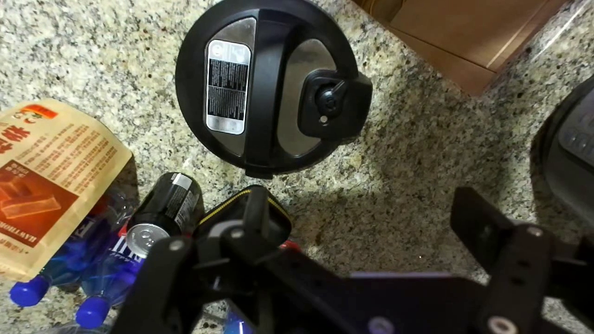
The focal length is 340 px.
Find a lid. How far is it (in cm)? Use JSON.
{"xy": [269, 93], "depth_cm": 38.8}
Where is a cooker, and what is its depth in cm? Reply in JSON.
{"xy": [573, 148], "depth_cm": 39.9}
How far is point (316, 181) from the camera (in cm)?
51.0
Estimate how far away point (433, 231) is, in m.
0.558
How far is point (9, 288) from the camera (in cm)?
60.7
